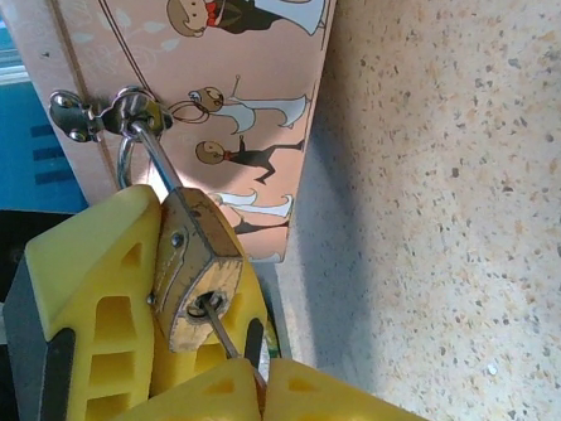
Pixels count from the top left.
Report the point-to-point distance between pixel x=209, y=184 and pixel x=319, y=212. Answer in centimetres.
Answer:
13.3 cm
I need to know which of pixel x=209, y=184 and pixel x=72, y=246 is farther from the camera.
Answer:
pixel x=209, y=184
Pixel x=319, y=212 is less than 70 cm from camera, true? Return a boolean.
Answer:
true
